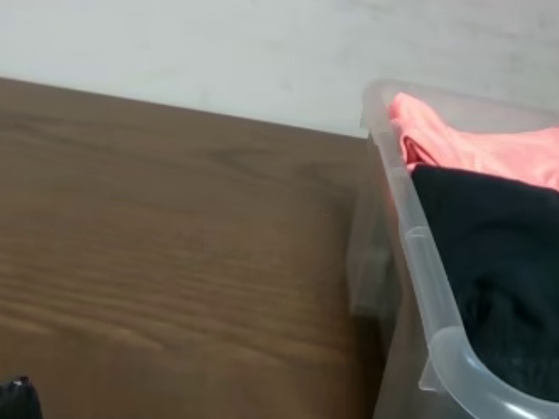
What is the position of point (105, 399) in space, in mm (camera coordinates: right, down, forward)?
(-90, 99, 286)

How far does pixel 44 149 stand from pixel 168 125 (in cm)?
12.8

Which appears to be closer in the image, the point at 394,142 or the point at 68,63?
the point at 394,142

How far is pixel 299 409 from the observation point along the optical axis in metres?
0.301

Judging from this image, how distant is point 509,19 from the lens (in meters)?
0.561

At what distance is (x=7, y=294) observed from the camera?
1.101 ft

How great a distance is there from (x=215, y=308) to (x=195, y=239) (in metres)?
0.075

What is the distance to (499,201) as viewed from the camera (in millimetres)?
241

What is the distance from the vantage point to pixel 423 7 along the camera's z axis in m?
0.555

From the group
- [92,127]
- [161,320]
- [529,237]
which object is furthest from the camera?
[92,127]

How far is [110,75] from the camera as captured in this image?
0.594m

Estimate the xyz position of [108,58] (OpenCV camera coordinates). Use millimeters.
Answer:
(-181, -161, 584)

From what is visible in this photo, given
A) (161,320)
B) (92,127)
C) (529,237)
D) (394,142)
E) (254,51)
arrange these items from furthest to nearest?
(254,51), (92,127), (161,320), (394,142), (529,237)

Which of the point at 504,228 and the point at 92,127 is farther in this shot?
the point at 92,127

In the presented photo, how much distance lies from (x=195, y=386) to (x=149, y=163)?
9.88 inches

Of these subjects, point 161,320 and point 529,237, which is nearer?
point 529,237

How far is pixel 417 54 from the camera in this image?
0.579 metres

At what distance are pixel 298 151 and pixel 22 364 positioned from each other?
35.0 centimetres

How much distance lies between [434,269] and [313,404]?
14.6 centimetres

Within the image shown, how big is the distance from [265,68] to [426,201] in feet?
1.269

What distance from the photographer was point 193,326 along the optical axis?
0.341 m

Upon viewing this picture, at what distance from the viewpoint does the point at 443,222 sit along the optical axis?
0.756 ft

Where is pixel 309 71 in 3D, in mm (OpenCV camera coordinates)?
(33, -148, 590)
